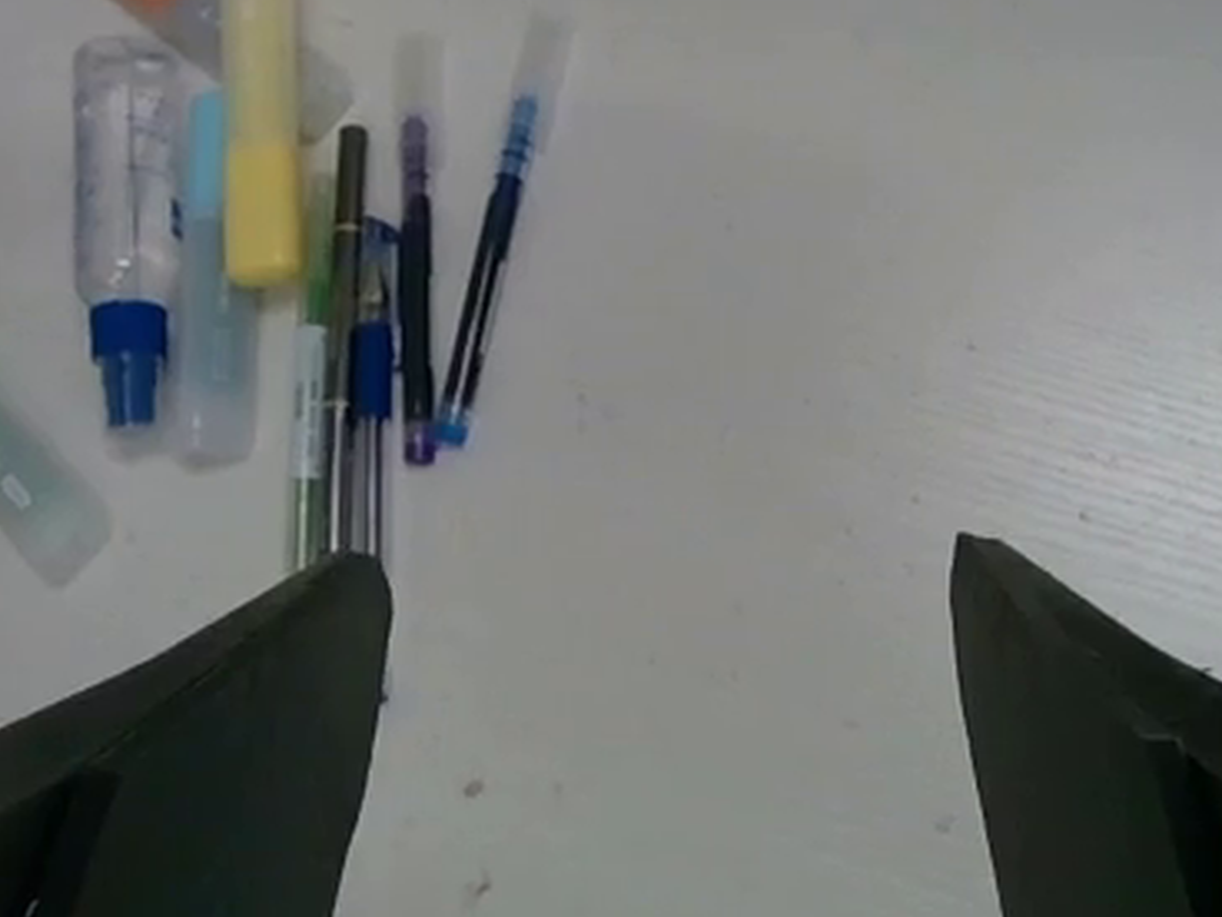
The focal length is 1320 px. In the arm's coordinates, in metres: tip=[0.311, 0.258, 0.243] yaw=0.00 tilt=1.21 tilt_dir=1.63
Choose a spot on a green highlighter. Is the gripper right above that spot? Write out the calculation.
Green highlighter: pixel (38, 500)
Going straight down, the gripper lands at: (831, 737)
Gap right in the image ~ -0.244 m
Gap up in the image ~ 0.076 m
Image right, in the arm's axes = (cos(yaw), sin(yaw)) = (cos(0.00), sin(0.00)) = (1.000, 0.000)
Image up, in the arm's axes = (-sin(yaw), cos(yaw)) = (0.000, 1.000)
Move = gap right * image right + gap up * image up = -0.244 * (1.000, 0.000) + 0.076 * (0.000, 1.000) = (-0.244, 0.076) m
Goal = tip + move = (0.311, 0.258) + (-0.244, 0.076) = (0.067, 0.334) m
Distance to move = sqrt((-0.244)**2 + 0.076**2) = 0.256 m
Lined up (within 0.02 m)? 0.256 >= 0.02, so no
